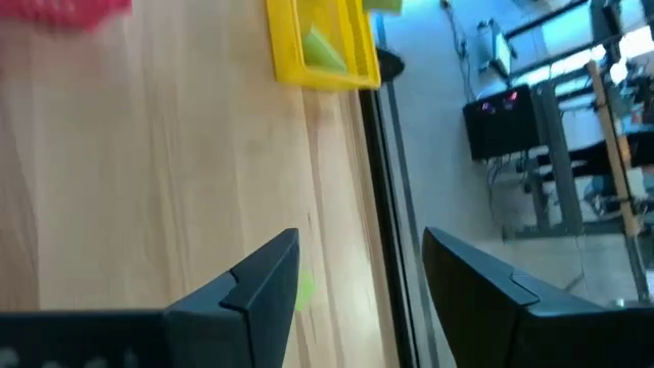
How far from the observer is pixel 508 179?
3094 millimetres

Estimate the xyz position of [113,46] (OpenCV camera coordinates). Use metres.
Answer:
(-0.163, -0.102, 0.243)

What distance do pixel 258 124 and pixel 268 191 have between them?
0.07 metres

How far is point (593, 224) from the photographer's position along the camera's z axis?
2581 millimetres

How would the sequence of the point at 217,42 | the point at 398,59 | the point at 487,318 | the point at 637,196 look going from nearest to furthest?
the point at 487,318
the point at 217,42
the point at 398,59
the point at 637,196

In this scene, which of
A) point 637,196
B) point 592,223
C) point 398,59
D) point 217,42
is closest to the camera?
point 217,42

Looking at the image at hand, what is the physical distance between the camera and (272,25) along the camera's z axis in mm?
341

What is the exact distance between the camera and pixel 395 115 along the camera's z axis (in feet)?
6.79

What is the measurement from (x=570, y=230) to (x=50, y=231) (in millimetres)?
3194

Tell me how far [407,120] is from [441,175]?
49.2 centimetres

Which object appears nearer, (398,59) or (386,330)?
(386,330)

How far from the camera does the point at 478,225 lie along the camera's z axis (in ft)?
8.46

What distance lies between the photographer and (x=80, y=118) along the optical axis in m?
0.22

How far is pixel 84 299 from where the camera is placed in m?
0.21

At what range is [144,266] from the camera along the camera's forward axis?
0.764ft

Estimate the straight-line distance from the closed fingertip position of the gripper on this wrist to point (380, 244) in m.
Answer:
0.31

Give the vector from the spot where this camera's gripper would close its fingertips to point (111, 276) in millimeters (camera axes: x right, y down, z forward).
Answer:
(-158, 43, 109)

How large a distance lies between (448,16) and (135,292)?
10.573 ft

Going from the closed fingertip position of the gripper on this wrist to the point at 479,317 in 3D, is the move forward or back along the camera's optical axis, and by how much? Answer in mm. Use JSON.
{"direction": "back", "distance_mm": 37}

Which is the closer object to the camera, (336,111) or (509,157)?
(336,111)

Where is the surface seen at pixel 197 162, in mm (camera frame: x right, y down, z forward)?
(-111, -19, 272)

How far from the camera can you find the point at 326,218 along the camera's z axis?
1.164ft

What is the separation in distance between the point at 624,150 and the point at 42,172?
325.4cm

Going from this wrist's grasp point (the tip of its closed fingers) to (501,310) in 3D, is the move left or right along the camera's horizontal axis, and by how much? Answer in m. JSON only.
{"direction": "right", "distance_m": 0.022}

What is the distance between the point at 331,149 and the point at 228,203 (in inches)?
5.51

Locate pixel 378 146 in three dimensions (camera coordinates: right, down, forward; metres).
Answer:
(0.058, -0.048, 0.422)
